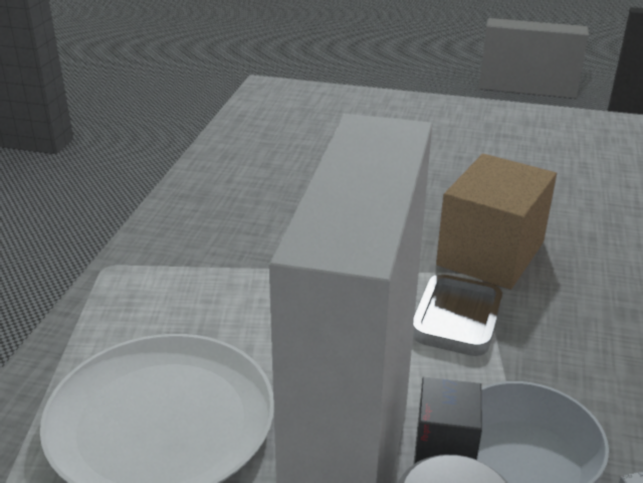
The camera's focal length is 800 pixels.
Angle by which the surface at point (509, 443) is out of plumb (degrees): 90 deg
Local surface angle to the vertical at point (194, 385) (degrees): 90 deg
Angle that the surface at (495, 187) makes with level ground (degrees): 0 deg
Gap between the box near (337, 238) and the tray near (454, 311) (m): 0.077 meters
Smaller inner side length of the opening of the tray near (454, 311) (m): 0.056 meters
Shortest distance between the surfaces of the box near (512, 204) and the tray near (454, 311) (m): 0.019 meters
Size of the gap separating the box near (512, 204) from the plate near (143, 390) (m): 0.236 meters
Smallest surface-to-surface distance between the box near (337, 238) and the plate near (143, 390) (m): 0.038 meters
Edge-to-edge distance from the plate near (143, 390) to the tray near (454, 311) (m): 0.144 meters
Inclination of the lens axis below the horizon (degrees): 34 deg
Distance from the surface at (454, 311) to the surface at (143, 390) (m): 0.286 meters
